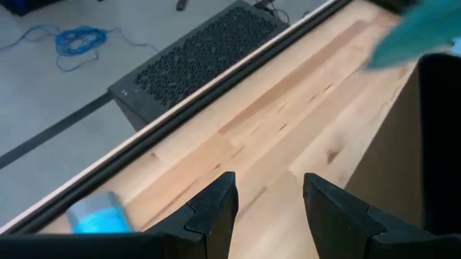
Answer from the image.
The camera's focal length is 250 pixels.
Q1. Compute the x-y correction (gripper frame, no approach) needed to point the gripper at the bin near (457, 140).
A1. 8.4 inches right; 1.3 inches down.

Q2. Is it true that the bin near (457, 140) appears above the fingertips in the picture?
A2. Yes.

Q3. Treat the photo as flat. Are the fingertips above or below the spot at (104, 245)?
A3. Above.

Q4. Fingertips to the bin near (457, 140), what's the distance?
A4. 10.5 inches.

